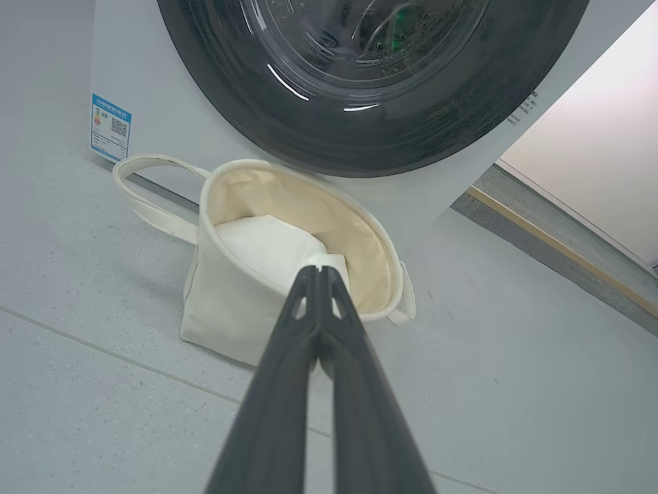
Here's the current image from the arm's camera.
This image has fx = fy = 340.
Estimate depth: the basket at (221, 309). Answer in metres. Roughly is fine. I'd estimate 0.44m.
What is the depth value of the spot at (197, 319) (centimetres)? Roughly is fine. Somewhere near 47cm.
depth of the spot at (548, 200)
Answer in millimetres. Depth: 1501mm.
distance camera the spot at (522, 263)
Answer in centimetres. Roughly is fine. Roughly 128cm from the viewpoint.
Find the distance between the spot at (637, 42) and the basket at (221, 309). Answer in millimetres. Looks like 1576mm.
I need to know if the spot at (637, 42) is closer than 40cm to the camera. no
